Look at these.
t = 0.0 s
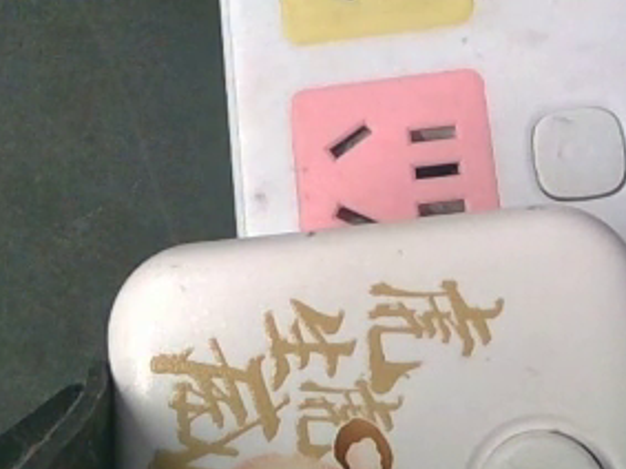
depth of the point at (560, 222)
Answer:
about 3.4 inches
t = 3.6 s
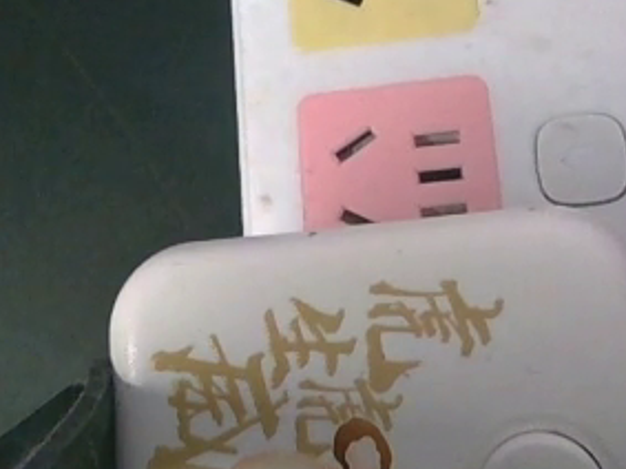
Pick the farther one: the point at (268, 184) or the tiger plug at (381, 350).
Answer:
the point at (268, 184)
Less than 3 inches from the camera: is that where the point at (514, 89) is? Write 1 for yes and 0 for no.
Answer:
0
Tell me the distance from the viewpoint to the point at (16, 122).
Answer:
about 7.8 inches
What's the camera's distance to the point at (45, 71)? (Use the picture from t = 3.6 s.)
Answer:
about 7.8 inches
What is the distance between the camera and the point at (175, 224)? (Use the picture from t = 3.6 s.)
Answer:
about 7.4 inches
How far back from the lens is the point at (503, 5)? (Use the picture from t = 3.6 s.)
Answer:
about 5.7 inches
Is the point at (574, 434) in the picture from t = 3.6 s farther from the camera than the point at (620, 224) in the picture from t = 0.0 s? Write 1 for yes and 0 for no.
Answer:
0
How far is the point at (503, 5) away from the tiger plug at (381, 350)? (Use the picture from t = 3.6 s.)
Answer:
about 3.2 inches
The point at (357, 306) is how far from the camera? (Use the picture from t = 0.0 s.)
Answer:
about 3.5 inches
